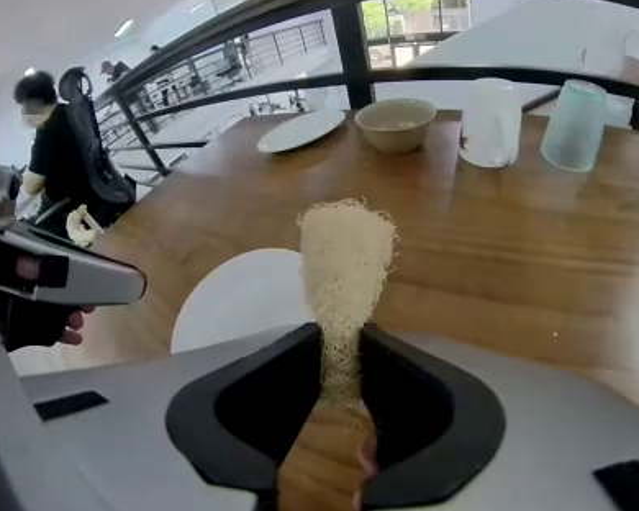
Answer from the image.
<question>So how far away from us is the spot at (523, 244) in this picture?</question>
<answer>Roughly 18.2 cm from the viewpoint.</answer>
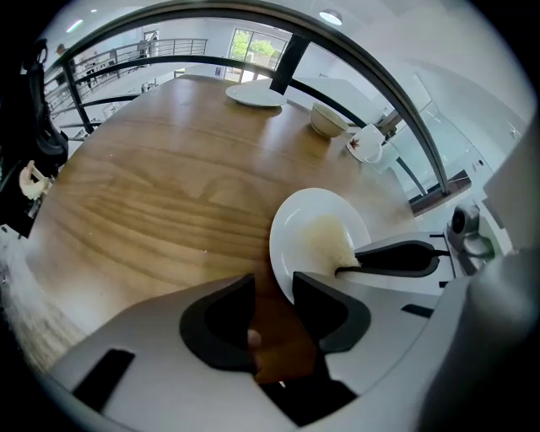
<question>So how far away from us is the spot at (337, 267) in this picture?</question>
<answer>Roughly 11.5 cm from the viewpoint.</answer>
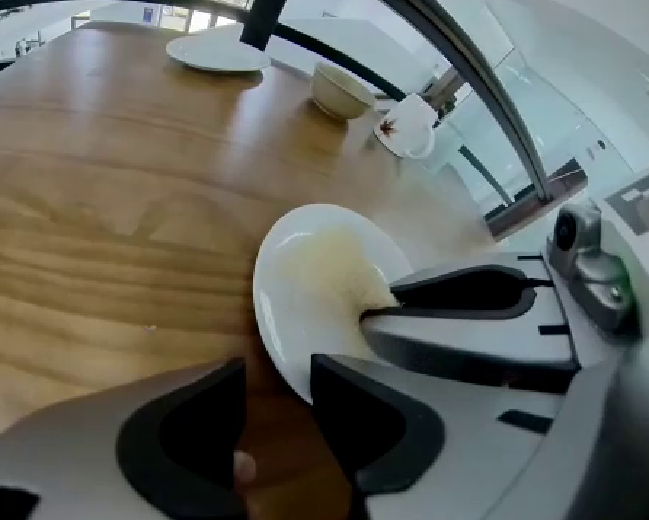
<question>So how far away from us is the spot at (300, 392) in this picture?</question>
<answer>Roughly 10.3 cm from the viewpoint.</answer>
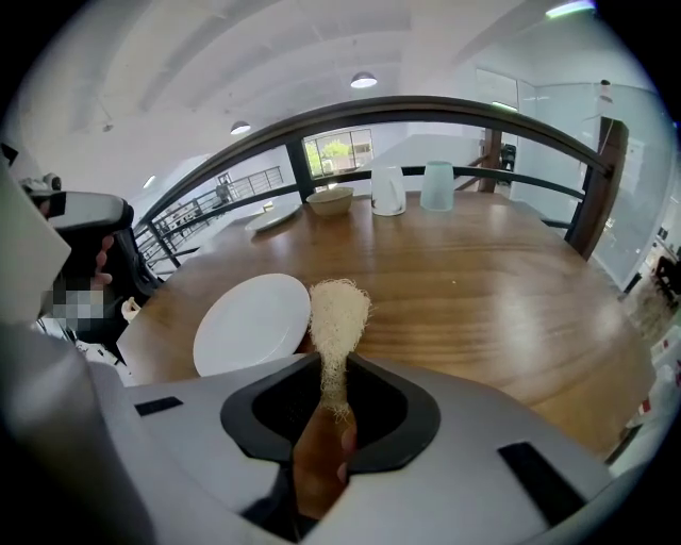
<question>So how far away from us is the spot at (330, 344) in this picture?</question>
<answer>Roughly 10.4 cm from the viewpoint.</answer>
